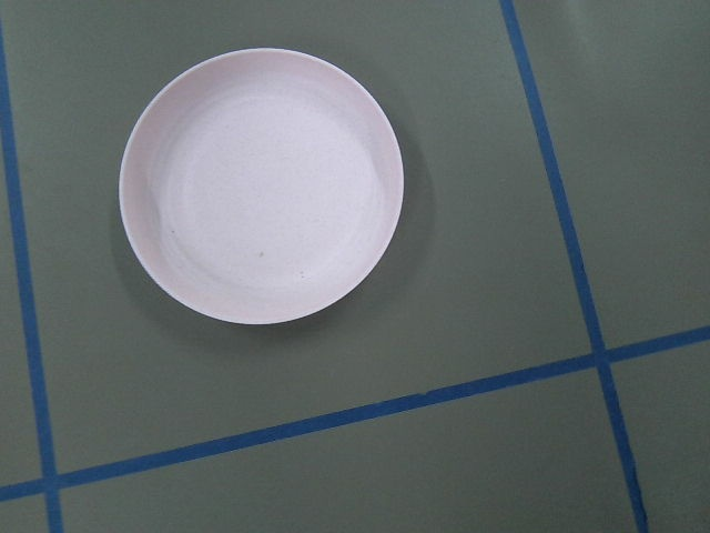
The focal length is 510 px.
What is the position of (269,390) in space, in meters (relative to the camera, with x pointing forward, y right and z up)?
(0.374, -0.062, -0.088)

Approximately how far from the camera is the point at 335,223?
382 mm

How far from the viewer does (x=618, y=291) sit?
0.39 metres

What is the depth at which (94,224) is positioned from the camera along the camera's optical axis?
384mm

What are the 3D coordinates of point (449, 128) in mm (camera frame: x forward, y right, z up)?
(398, 73, 108)

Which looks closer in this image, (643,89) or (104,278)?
(104,278)

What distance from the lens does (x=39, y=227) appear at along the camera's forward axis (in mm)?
383

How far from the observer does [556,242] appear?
1.278ft

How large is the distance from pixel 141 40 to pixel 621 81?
37.8 cm

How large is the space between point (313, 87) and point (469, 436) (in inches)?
11.10

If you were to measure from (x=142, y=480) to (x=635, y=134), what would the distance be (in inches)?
17.69

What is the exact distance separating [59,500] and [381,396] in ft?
0.78

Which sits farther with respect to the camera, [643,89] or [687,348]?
[643,89]

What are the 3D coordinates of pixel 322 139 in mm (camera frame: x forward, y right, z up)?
(388, -25, 97)

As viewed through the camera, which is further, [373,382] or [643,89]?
[643,89]

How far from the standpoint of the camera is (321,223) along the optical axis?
0.38 meters

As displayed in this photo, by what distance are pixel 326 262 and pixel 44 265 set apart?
0.21m

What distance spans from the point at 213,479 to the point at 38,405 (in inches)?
5.39

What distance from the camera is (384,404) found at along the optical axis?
37.4cm

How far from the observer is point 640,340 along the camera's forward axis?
1.252 ft

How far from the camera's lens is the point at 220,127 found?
1.272 ft
